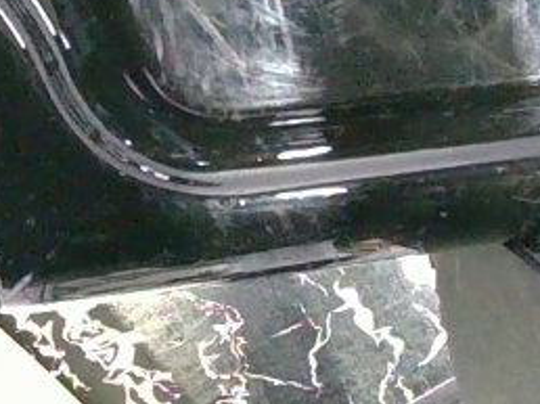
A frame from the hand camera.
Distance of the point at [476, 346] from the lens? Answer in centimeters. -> 12.8 centimeters.
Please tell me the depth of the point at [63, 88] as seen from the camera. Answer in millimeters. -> Close to 99 millimeters.
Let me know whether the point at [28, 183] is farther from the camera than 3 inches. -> yes
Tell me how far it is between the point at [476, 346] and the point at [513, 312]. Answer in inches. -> Straight line: 0.7 inches.
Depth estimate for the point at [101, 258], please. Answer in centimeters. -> Close to 10.7 centimeters.
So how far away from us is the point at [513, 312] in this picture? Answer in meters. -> It's about 0.111 meters away.
